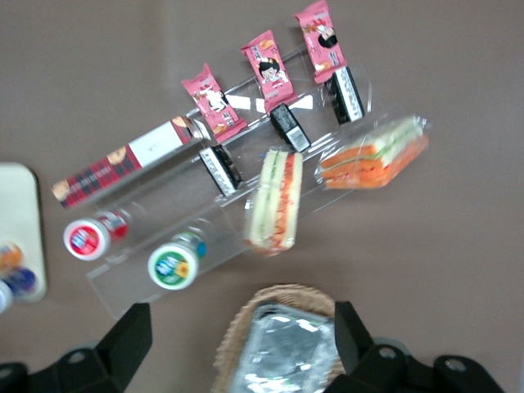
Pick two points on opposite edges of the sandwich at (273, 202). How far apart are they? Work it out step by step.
Actual span ≈ 5.7 cm
Edge pixels: (251, 200), (298, 205)
Apparent span = √((298 − 251)² + (205 − 200)²) = 47 px
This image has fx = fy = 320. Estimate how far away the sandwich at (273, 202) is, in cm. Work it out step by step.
Distance from the camera = focal length × actual span ÷ apparent span = 320 × 5.7 ÷ 47 = 38.8 cm
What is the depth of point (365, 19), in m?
0.562
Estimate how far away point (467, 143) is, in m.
0.586
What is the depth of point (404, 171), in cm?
59.3
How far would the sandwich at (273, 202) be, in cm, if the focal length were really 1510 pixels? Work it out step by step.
Distance from the camera = focal length × actual span ÷ apparent span = 1510 × 5.7 ÷ 47 = 183.1 cm
